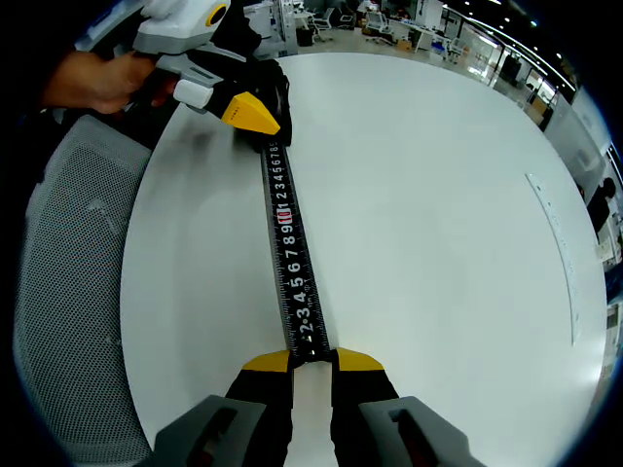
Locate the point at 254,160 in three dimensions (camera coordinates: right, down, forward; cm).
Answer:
(-5.8, -8.5, 18.2)

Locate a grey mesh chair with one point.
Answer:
(73, 282)

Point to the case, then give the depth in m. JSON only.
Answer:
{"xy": [274, 97], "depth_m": 0.156}

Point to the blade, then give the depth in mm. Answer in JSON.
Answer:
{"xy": [293, 264], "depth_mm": 123}

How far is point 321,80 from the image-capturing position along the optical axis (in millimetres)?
233

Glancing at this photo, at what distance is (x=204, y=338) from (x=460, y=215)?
0.24 m

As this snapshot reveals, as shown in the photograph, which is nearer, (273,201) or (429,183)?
(273,201)

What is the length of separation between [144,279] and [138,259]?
26 mm

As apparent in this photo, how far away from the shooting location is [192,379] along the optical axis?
0.12 meters

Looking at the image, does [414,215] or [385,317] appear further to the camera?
[414,215]

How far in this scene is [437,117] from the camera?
0.20 m

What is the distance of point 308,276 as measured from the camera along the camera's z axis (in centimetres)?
12.1

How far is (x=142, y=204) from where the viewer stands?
0.18m

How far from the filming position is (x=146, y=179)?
19.3 cm

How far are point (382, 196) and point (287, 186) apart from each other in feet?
0.25

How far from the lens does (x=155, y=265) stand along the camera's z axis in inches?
5.94

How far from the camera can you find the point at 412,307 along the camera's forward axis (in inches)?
5.09

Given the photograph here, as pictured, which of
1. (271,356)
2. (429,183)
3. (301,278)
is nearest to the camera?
(271,356)

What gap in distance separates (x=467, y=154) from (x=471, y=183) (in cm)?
5.0

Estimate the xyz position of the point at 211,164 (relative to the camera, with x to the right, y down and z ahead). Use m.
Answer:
(-0.108, -0.087, 0.185)
